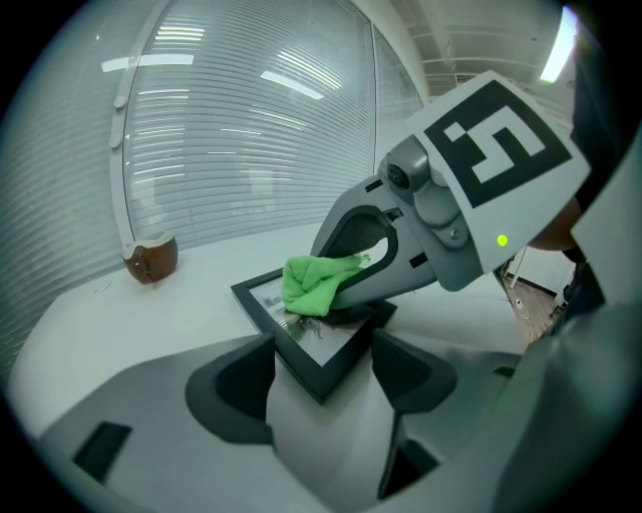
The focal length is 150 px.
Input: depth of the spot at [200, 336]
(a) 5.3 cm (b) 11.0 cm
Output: b
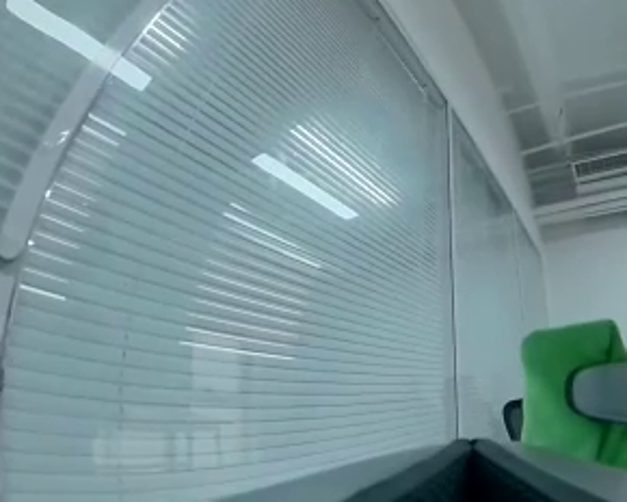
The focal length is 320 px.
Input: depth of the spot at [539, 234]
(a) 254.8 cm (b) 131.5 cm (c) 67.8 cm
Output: a
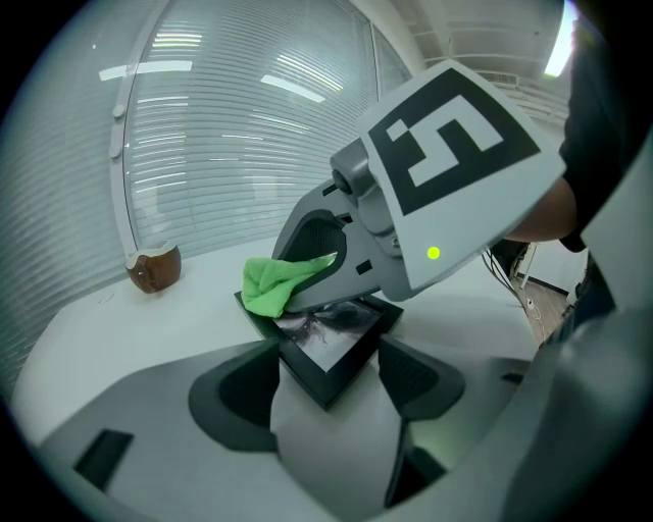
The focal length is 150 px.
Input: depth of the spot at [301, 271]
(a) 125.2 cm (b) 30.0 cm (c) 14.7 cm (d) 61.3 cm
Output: c
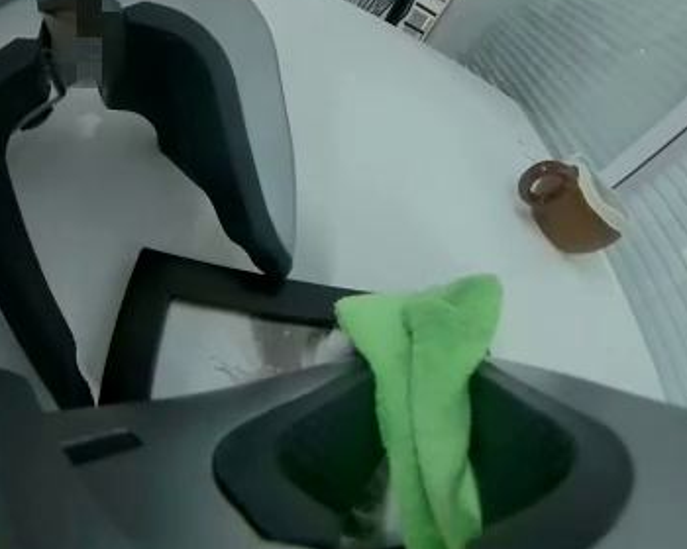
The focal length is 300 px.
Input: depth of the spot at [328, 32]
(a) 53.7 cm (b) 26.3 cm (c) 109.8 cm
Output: b
